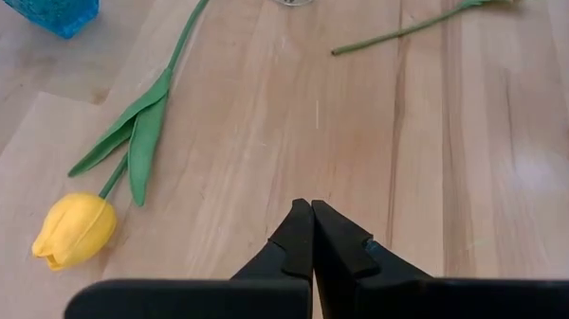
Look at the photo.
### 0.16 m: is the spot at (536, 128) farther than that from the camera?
Yes

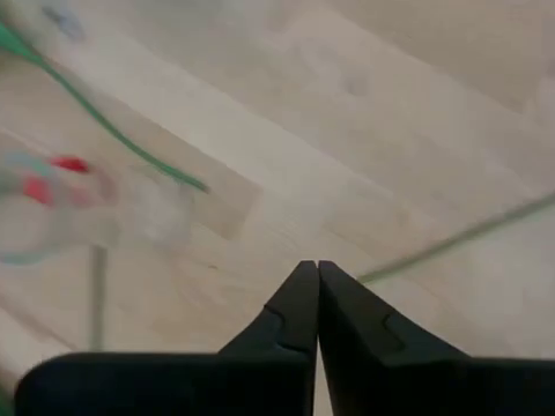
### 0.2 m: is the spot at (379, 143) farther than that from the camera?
Yes

